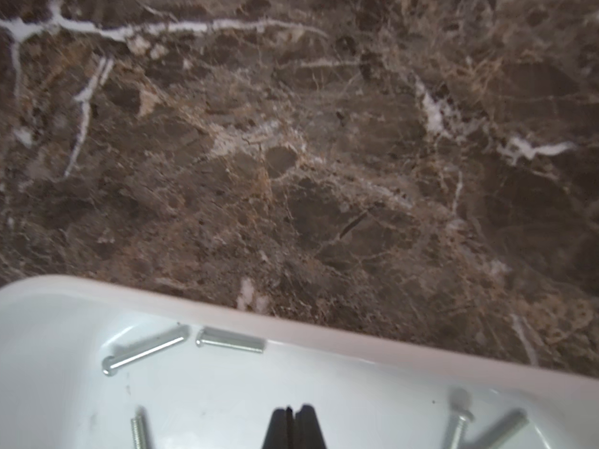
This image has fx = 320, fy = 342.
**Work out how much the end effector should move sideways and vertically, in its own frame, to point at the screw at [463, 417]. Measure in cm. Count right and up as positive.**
(7.7, -3.9)

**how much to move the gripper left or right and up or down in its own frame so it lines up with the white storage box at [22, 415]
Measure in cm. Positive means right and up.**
(-11.0, -3.0)

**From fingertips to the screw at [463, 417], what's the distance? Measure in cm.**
9.2

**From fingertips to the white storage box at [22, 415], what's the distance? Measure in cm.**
11.7

